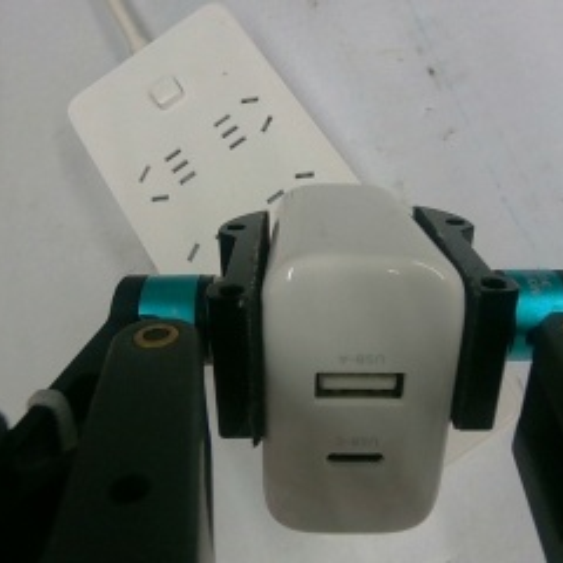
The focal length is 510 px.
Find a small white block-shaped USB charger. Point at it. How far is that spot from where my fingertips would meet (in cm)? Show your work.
Where the fingertips would meet: at (339, 310), depth ~ 11.2 cm
Small white block-shaped USB charger: at (355, 362), depth ~ 8.4 cm
Ahead = object depth - fingertip depth = 8.4 - 11.2 = -2.8 cm
Right of the fingertips ~ 0.0 cm
Down from the fingertips ~ 0.7 cm
Straight-line distance = sqrt(ahead**2 + right**2 + down**2) = sqrt((-2.8)**2 + 0.0**2 + 0.7**2) = 2.9 cm
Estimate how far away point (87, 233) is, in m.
0.247
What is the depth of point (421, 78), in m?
0.234
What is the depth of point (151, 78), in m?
0.223
